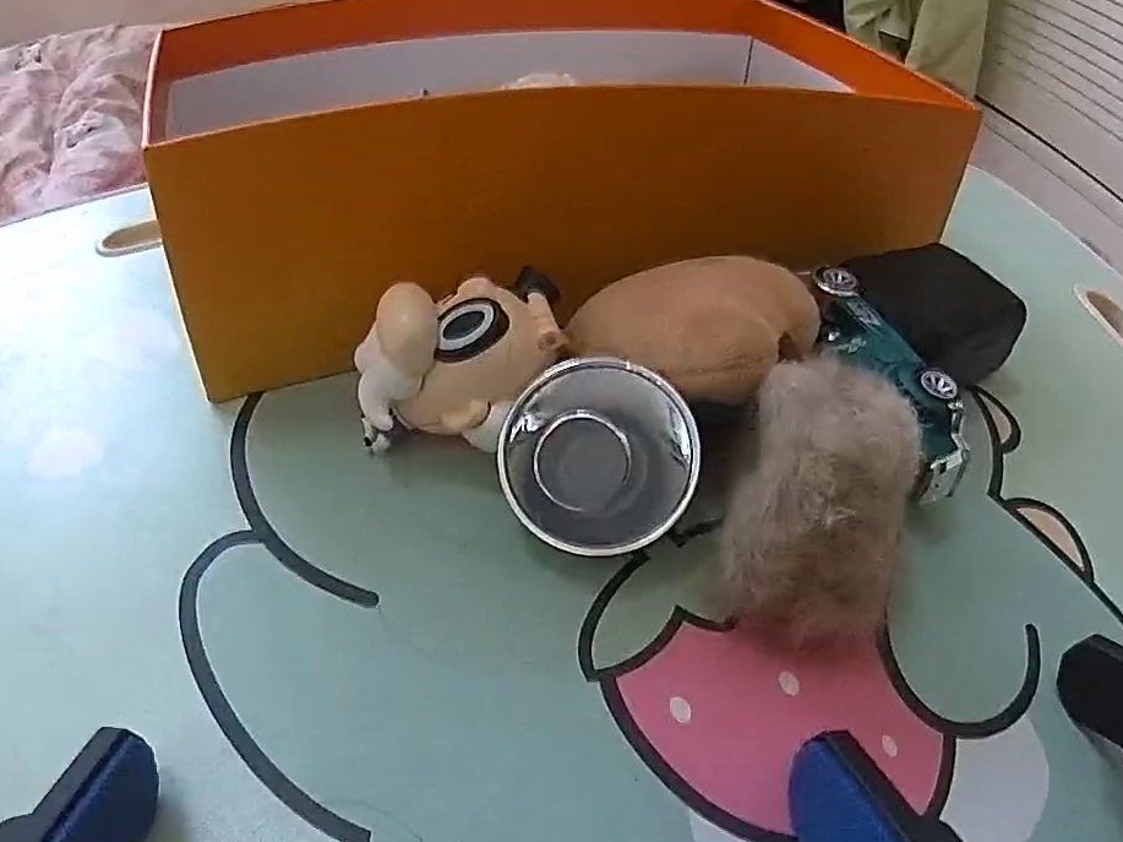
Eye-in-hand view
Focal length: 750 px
How wide must the gripper open to fit around the small shiny metal bowl at pixel <599, 443> in millimetres? Digits only.
37
checking depth order, the fluffy brown pompom at pixel <811, 531> or the tan plush toy at pixel <708, 326> nearer the camera?
fluffy brown pompom
Let me know the depth of the black-ringed eye at pixel <470, 326>. (Unit: millimetres) Digits only.
135
